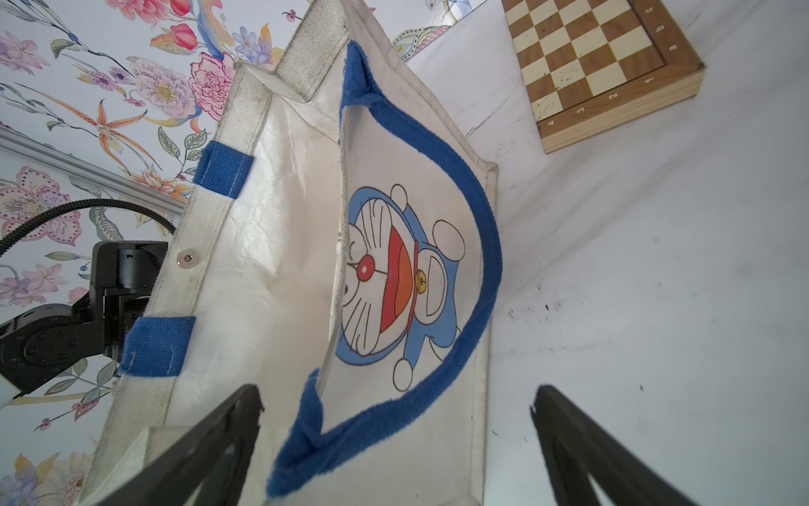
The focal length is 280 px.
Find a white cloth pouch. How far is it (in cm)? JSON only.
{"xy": [287, 194], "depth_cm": 27.2}
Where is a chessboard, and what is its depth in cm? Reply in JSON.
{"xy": [608, 58], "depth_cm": 27.1}
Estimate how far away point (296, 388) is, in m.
0.251
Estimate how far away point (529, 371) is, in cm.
25.4
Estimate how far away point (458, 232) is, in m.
0.301
